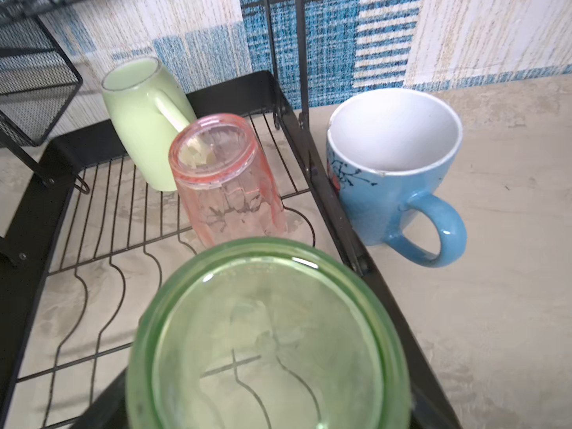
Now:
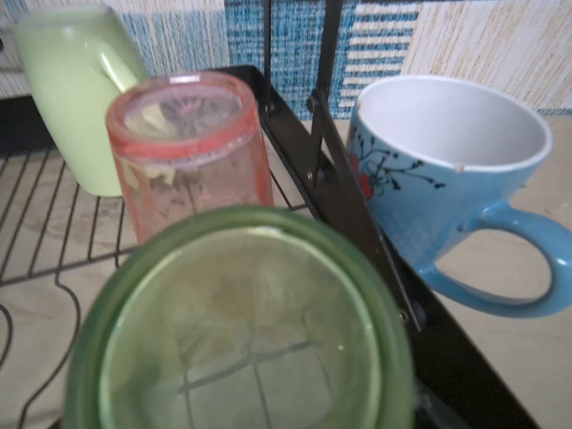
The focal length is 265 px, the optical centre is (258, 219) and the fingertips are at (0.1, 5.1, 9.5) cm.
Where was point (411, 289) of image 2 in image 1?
[360, 252]
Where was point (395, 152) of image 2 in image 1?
[345, 163]
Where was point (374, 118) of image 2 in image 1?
[338, 135]
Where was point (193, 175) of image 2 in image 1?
[220, 188]
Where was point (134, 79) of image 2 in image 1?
[178, 112]
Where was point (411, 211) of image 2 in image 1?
[364, 199]
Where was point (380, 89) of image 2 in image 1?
[346, 108]
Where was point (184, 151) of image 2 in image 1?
[213, 178]
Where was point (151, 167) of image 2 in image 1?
[197, 187]
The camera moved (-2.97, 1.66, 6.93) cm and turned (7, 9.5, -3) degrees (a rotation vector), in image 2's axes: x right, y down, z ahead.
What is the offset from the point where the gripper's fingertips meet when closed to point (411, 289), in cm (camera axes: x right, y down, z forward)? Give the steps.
Same point in image 1: (360, 252)
Lens distortion: small
With the camera's turn undone = (360, 252) rotated by (-7, -9.5, 3) degrees = (311, 287)
Shift in x = 311 - 411 = -100 px
Pixels from centre = 311 - 258 = 53 px
Depth = (focal length * move right - pixels from centre * move ahead) / shift = (265 * (-2.97) - 53 * 6.93) / (-100) = (-787.05 - 367.29) / (-100) = -1154.34 / (-100) = 11.5 cm
Right of the camera: about 6.7 cm
Down from the camera: about 2.8 cm
From the fingertips = (right, down, depth) - fingertips = (6.7, 2.8, 11.5) - (0.1, 5.1, 9.5) = (6.6, -2.3, 2.0) cm
Between the fingers? no
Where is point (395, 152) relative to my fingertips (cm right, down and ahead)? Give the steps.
Same point in image 1: (345, 163)
Lens distortion: small
With the camera's turn undone = (345, 163) rotated by (-7, -9.5, 3) degrees = (299, 201)
Shift in x = 299 - 395 = -96 px
Pixels from centre = 299 - 258 = 41 px
Depth = (focal length * move right - pixels from centre * move ahead) / shift = (265 * (-2.97) - 41 * 6.93) / (-96) = (-787.05 - 284.13) / (-96) = -1071.18 / (-96) = 11.2 cm
Right of the camera: about 5.9 cm
Down from the camera: about -2.6 cm
From the fingertips = (right, down, depth) - fingertips = (5.9, -2.6, 11.2) - (0.1, 5.1, 9.5) = (5.8, -7.7, 1.7) cm
Between the fingers? no
